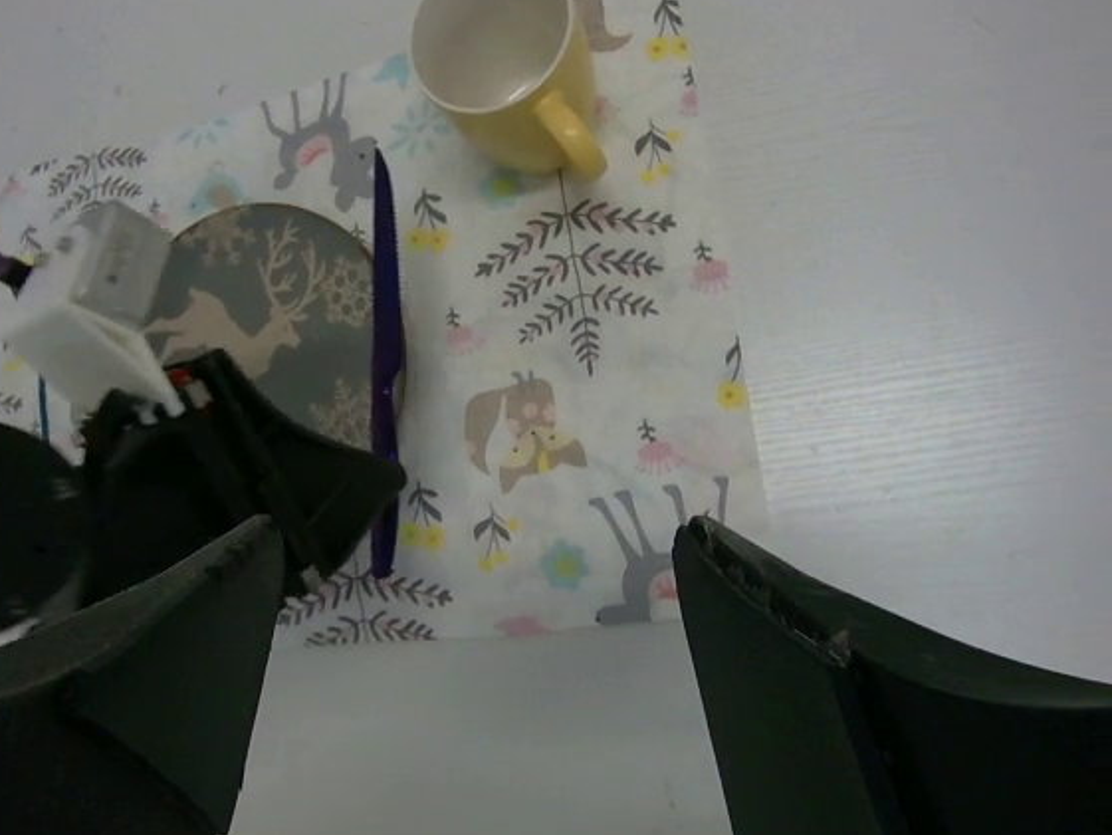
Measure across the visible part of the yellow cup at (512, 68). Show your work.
True size ~ 7.9 cm
Edge pixels: (420, 81), (589, 58)
Size in pixels = sqrt((589 - 420)**2 + (81 - 58)**2) = 171 px
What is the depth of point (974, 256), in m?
0.367
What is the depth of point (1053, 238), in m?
0.357
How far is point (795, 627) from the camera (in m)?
0.092
